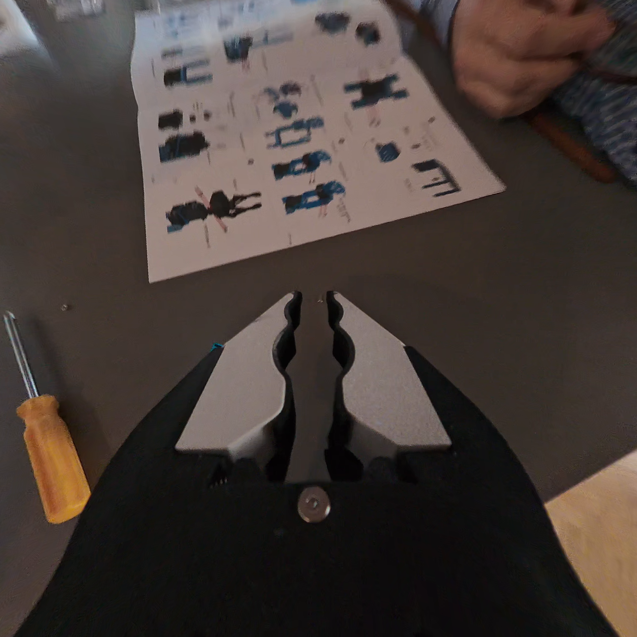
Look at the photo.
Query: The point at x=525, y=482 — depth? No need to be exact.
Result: Around 6 centimetres.
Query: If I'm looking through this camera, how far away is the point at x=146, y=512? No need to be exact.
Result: 5 centimetres, roughly.
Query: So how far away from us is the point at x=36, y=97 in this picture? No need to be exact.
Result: 29 centimetres.
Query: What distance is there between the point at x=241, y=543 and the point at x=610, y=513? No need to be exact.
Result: They're about 20 centimetres apart.
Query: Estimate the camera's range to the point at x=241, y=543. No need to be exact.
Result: About 5 centimetres.
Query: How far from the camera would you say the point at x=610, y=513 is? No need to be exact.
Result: Somewhere near 14 centimetres.
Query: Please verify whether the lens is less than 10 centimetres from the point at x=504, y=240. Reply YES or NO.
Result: NO
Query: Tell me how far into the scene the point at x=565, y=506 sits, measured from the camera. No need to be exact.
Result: Depth: 14 centimetres.
